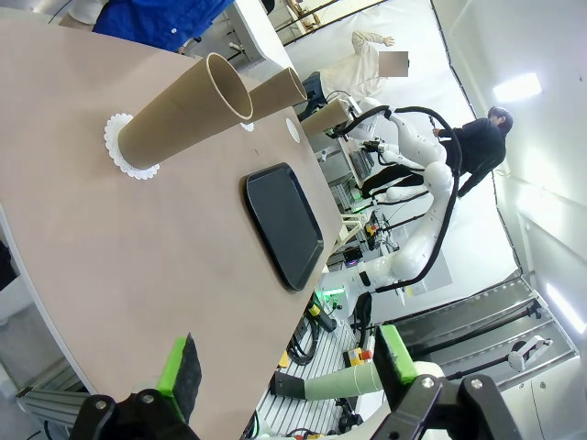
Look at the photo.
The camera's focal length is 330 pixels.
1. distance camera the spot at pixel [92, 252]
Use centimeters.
29.1 cm
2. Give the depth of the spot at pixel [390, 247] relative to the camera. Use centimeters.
288.3 cm
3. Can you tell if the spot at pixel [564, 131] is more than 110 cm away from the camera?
yes
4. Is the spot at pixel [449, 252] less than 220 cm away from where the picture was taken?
no
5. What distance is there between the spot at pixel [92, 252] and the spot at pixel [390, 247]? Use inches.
110.8 in
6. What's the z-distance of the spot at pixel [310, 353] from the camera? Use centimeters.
96.5 cm
